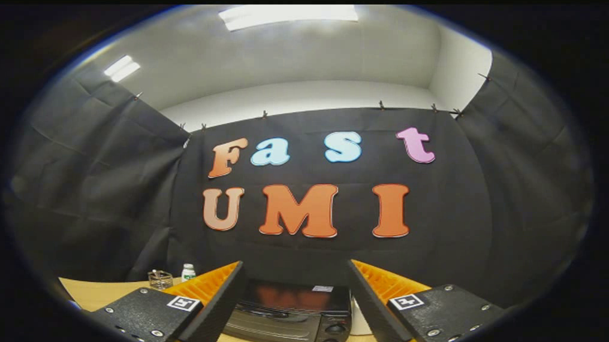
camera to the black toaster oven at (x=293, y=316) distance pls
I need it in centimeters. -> 26.9
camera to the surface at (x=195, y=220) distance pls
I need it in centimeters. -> 102.4
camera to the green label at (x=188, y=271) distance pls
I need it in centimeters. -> 52.1
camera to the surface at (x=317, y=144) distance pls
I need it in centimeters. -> 105.5
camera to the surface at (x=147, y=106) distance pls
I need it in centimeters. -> 91.8
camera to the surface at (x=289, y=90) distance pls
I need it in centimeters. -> 193.4
